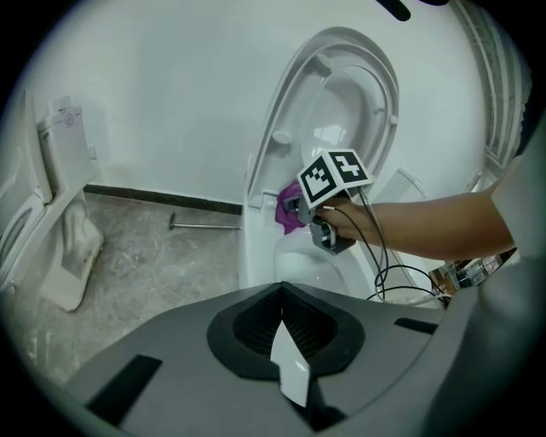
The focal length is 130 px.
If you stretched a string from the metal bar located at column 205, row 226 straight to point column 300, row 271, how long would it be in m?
0.616
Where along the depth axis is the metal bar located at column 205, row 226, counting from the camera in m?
0.736
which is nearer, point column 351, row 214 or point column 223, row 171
point column 351, row 214
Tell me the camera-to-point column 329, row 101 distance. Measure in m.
0.254
